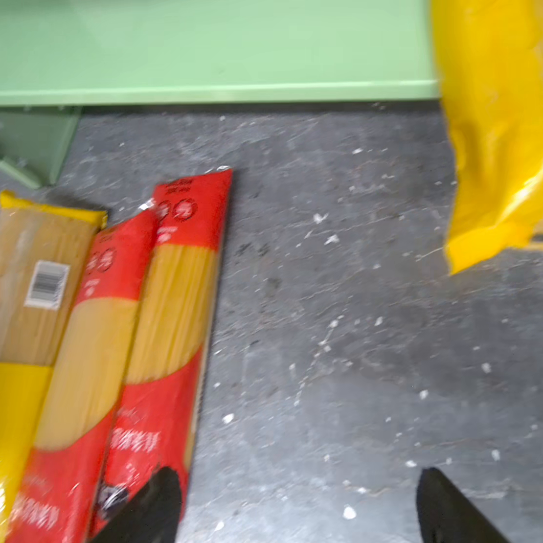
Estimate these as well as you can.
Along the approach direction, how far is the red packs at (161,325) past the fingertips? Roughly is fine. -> Approx. 0.16 m.
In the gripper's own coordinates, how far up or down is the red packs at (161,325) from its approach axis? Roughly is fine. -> Down: 0.05 m.
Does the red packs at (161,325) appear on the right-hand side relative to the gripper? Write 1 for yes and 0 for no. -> 0
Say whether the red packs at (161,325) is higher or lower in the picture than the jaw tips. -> Higher.
